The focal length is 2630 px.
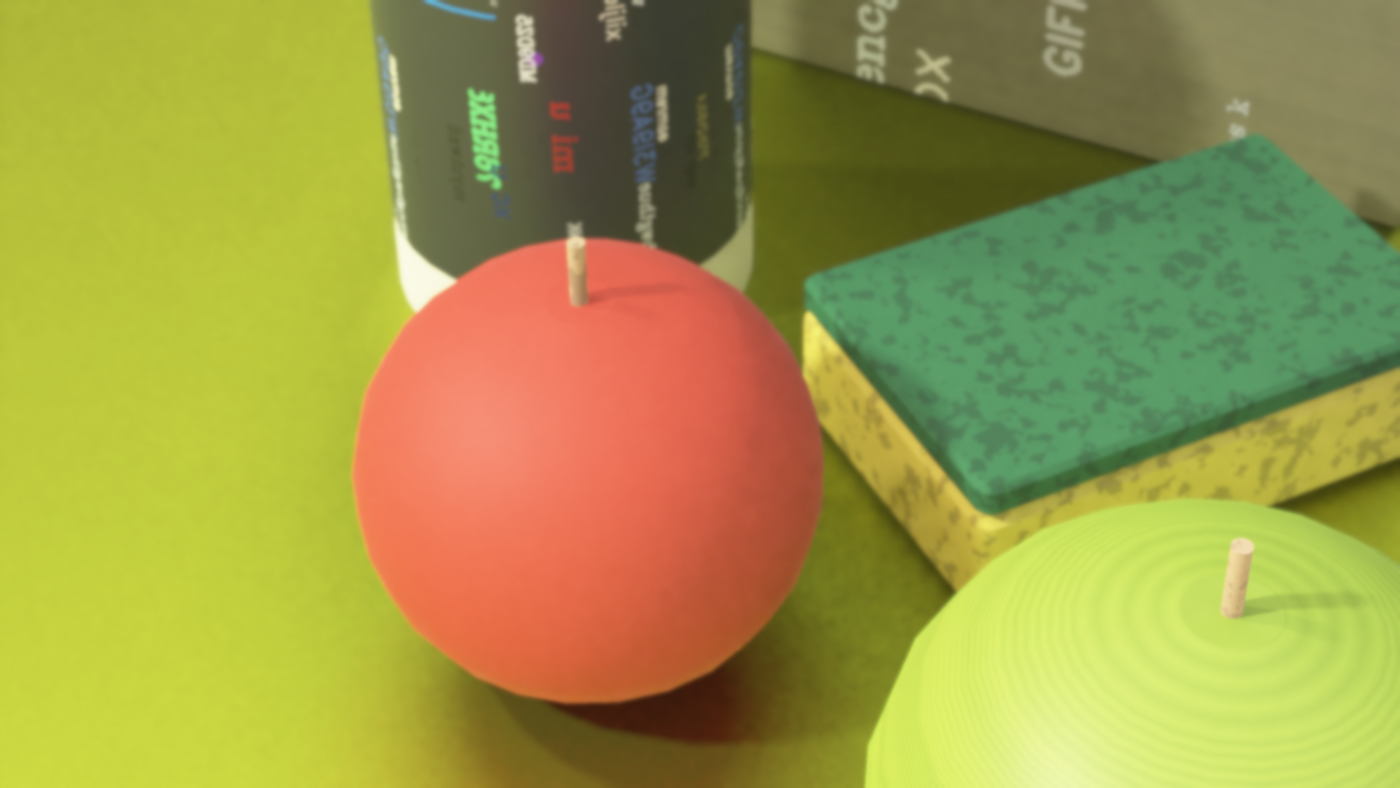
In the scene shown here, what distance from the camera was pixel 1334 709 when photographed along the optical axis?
0.946ft

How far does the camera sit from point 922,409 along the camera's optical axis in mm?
398

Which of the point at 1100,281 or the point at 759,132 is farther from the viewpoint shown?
the point at 759,132

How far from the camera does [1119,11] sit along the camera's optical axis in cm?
47.5

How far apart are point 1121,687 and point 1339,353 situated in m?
0.132

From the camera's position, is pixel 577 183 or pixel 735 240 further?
pixel 735 240

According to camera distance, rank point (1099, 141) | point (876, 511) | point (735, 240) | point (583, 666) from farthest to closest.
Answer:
point (1099, 141) > point (735, 240) > point (876, 511) > point (583, 666)

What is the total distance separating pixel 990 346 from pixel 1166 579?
0.364 feet

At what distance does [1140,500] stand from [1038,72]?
0.119 metres

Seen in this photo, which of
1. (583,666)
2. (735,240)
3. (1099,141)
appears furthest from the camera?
(1099,141)

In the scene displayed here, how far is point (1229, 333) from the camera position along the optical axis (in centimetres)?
41.0

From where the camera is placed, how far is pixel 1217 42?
46.9cm

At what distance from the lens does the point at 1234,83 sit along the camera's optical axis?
47.2 cm

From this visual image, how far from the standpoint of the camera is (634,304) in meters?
0.362

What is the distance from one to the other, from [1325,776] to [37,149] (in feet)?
0.995

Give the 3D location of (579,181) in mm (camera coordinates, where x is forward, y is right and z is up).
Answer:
(422, -19, 34)

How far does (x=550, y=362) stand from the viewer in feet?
1.162

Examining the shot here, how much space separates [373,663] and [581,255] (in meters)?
0.080

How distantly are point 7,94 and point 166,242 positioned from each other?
0.062 m

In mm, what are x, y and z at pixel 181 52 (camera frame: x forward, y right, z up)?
(525, -104, 68)

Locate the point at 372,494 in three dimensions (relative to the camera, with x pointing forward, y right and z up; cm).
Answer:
(36.6, -4.6, -1.4)

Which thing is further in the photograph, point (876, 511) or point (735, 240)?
point (735, 240)

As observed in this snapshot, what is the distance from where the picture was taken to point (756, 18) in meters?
0.517
